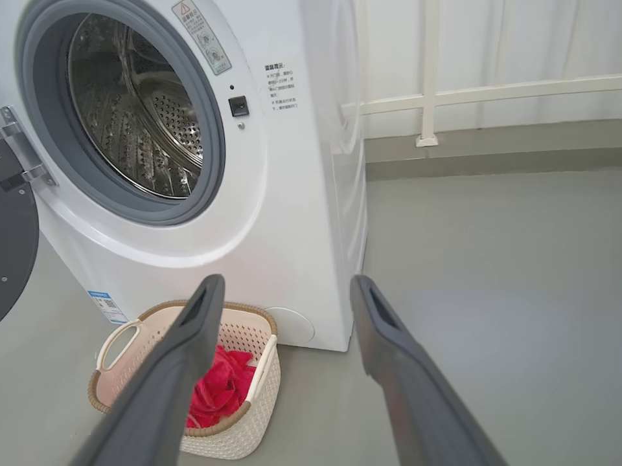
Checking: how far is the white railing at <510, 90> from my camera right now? Approximately 1210 millimeters.
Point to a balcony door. There isn't a balcony door in this view.
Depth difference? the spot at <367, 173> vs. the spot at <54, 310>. 392 millimeters farther.
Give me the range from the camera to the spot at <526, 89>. Somewhere near 1198 millimeters.
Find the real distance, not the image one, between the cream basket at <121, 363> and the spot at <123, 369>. Looks like 13 millimeters.
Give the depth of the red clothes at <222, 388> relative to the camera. 494 millimeters from the camera.
